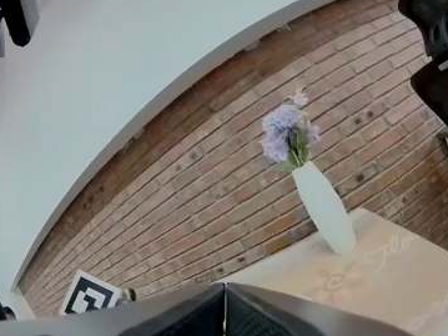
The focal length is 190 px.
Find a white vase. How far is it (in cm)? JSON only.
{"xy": [326, 209], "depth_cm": 35.6}
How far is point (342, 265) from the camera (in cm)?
33.2
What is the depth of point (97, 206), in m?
0.938
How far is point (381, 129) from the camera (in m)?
0.572
